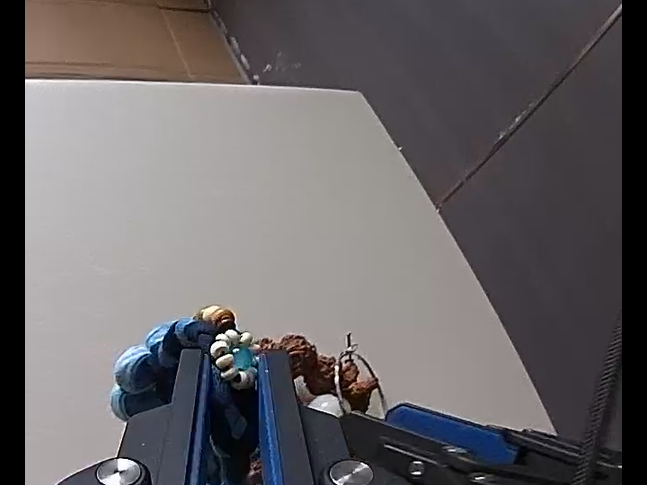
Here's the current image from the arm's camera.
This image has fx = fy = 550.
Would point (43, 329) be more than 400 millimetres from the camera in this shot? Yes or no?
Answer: No.
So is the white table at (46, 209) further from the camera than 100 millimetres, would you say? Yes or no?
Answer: Yes.
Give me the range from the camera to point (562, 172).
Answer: 644 millimetres.
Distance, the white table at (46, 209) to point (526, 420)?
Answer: 285 millimetres.
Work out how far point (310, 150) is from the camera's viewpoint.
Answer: 343 millimetres.
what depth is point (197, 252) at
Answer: 258 millimetres.
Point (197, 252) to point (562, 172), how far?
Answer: 536 millimetres.
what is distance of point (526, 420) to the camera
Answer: 304 millimetres.
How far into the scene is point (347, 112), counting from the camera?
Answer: 389 millimetres.
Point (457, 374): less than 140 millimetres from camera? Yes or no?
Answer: No.
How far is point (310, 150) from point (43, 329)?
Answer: 202 millimetres.
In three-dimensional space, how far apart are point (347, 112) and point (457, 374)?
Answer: 197 millimetres.
